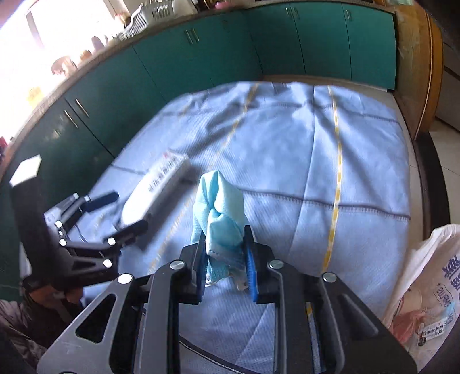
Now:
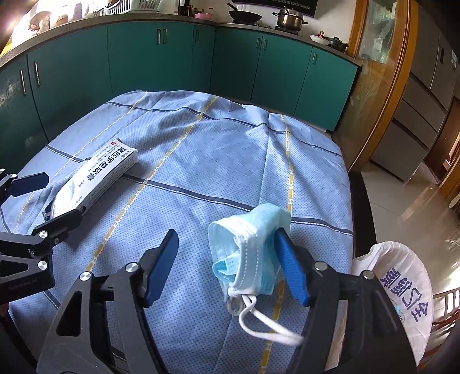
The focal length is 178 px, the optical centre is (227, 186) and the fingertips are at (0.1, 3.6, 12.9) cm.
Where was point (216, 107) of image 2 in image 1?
[260, 94]
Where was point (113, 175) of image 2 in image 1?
[171, 183]
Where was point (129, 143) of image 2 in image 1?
[182, 150]
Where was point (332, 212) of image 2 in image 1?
[386, 193]
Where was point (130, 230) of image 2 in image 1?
[188, 230]
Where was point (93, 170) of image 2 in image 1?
[152, 182]
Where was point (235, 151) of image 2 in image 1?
[282, 137]
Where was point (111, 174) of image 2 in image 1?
[168, 182]
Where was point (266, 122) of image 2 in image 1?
[312, 98]
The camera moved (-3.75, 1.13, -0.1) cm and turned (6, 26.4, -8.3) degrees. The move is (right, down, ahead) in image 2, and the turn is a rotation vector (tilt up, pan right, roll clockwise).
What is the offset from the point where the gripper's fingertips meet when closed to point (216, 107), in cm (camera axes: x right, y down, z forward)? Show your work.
Same point in image 1: (260, 94)
Lens distortion: too large to triangulate
Estimated depth ≈ 30.5 cm
Right of the camera ≈ -2.0 cm
Down from the camera ≈ -14.6 cm
Offset = (right, down, depth) − fingertips = (-2.0, -14.6, 30.5) − (0.1, 3.6, 12.9) = (-2.1, -18.2, 17.6) cm
Would closing now pinch that exact spot? no
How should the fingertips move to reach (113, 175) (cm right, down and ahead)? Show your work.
Same point in image 1: (171, 183)
Lens distortion: too large to triangulate
Estimated depth ≈ 16.4 cm
Right of the camera ≈ -12.4 cm
Down from the camera ≈ -1.2 cm
Offset = (right, down, depth) − fingertips = (-12.4, -1.2, 16.4) − (0.1, 3.6, 12.9) = (-12.5, -4.8, 3.5) cm
Would closing now pinch that exact spot? no
